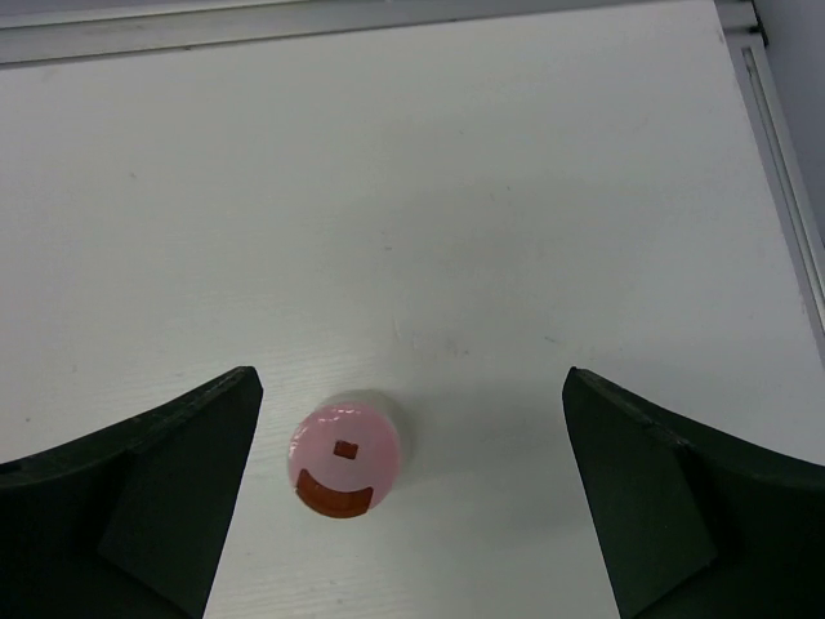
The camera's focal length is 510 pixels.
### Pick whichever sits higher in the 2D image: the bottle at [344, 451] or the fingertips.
The fingertips

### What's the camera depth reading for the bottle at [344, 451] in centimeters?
21.1 cm

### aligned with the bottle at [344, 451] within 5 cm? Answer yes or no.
No

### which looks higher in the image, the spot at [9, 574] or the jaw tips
The jaw tips

